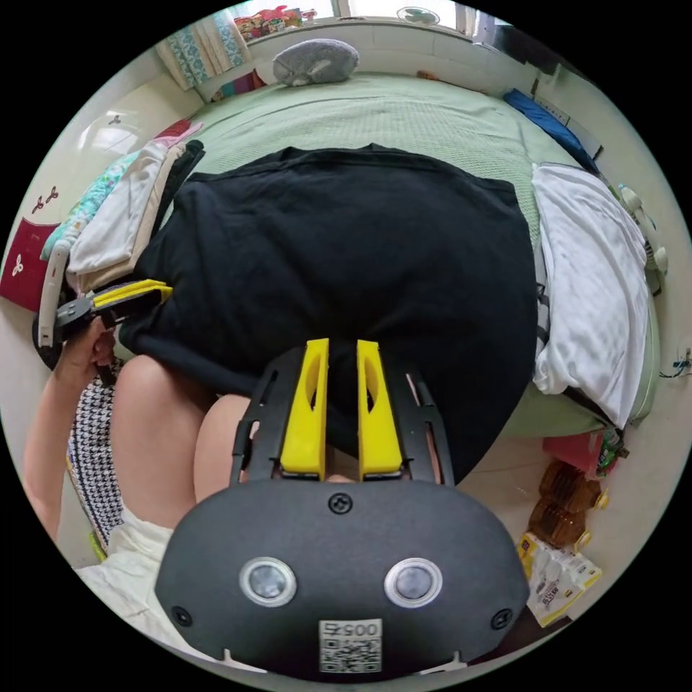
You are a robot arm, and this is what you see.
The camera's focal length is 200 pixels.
the black short sleeve shirt at column 346, row 245 depth:
0.17 m.
farther from viewpoint the spot at pixel column 348, row 236 vs the spot at pixel column 414, row 413:
The spot at pixel column 348, row 236.
the spot at pixel column 507, row 366 vs the spot at pixel column 235, row 342 nearer:
The spot at pixel column 507, row 366.
